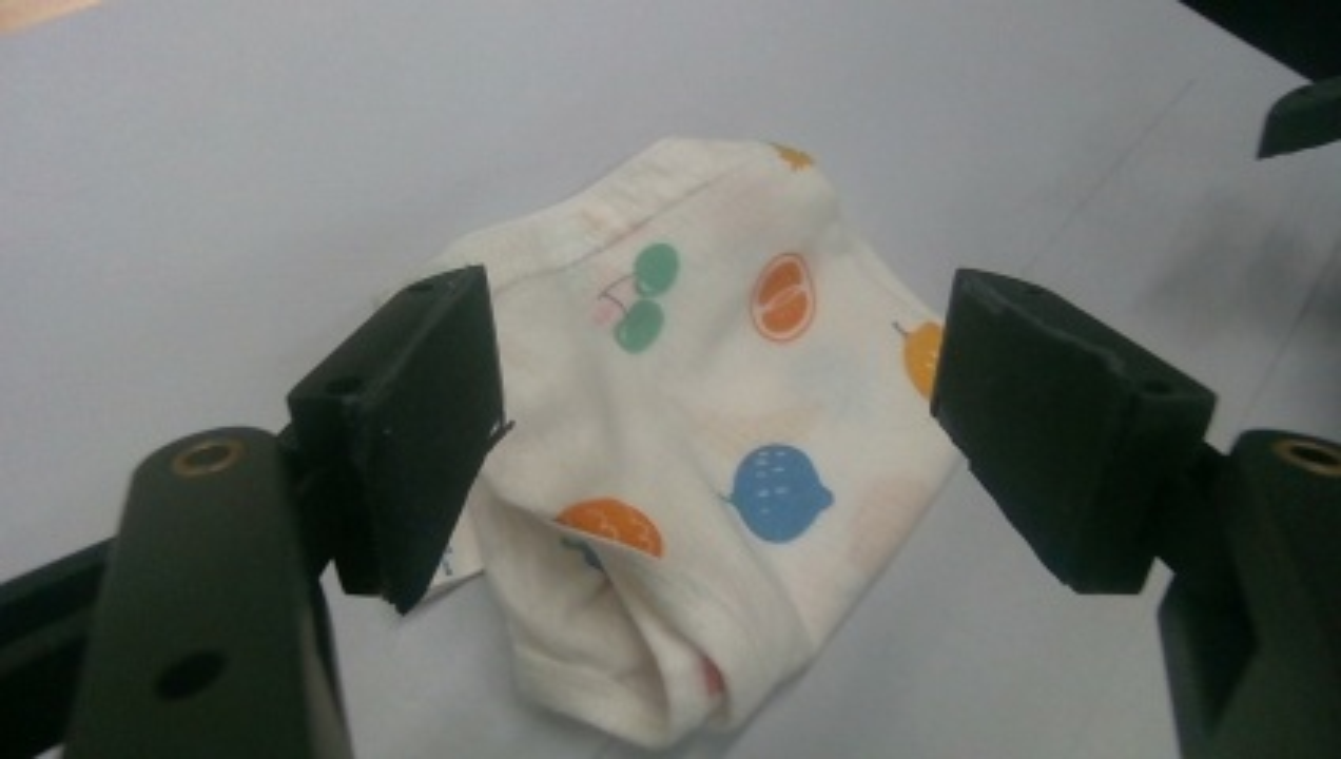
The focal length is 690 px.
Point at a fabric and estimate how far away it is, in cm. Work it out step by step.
Position in the image: (713, 472)
Endpoints: (614, 172), (787, 678)
Size in pixels = sqrt((787 - 614)^2 + (678 - 172)^2) = 535 px
Actual size ≈ 14.5 cm
Distance from the camera = focal length * actual size / size in pixels = 690 * 14.5 / 535 = 18.7 cm
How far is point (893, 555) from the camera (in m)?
0.20
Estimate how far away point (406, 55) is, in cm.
25.5
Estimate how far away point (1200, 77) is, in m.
0.35
